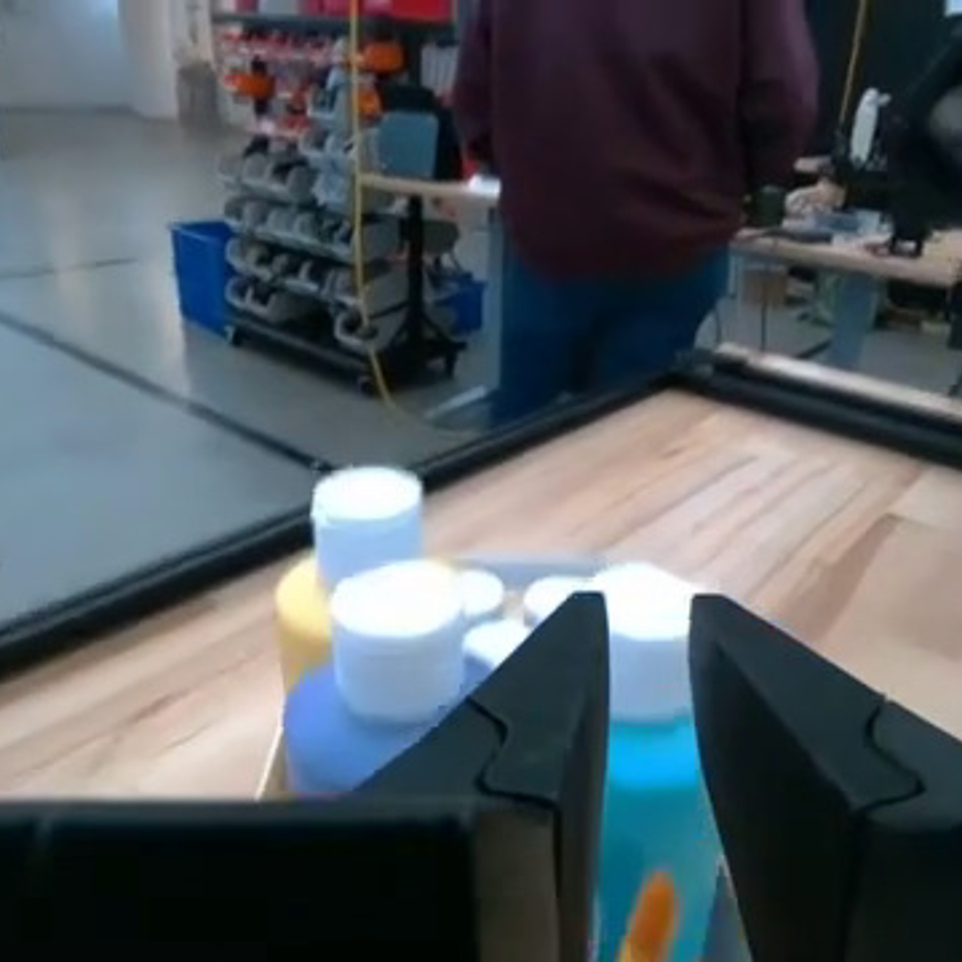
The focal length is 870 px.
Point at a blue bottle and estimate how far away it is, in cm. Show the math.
Pixel: (372, 698)
Edge pixels: (287, 748), (456, 589)
Size in the image = √((456 − 287)² + (748 − 589)²) = 232 px
Physical size ≈ 4.8 cm
Depth = focal length × physical size ÷ size in the image = 870 × 4.8 ÷ 232 = 18.0 cm
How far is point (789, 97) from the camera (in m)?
1.137
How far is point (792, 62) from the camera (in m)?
1.127
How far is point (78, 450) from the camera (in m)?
2.596
